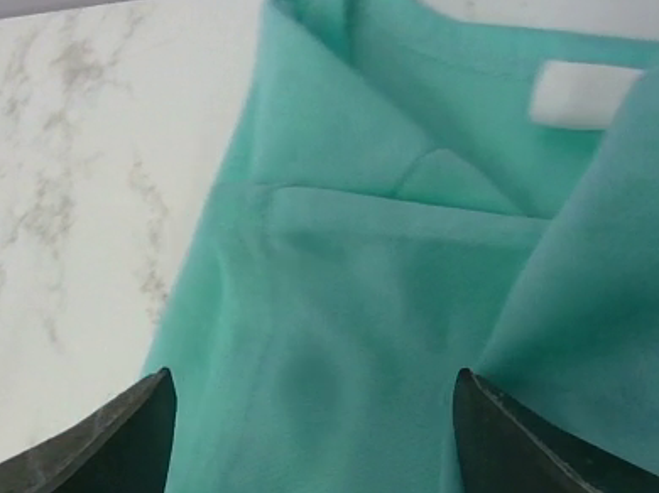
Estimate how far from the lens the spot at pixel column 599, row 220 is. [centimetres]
Looks like 12.8 cm.
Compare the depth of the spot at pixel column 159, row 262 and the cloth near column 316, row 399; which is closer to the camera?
Looks like the cloth near column 316, row 399.
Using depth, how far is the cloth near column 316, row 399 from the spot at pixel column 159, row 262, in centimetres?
Just about 9.9 cm.
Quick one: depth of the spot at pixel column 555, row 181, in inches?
Looks like 6.3 in.
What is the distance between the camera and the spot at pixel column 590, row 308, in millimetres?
Close to 131 mm.
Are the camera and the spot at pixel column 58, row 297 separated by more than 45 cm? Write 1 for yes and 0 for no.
0
